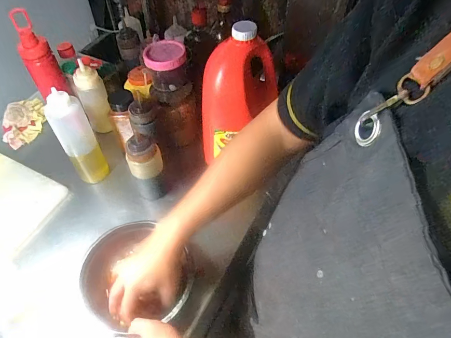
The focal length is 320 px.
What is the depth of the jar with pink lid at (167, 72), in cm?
68.0
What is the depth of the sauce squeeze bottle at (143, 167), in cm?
64.4
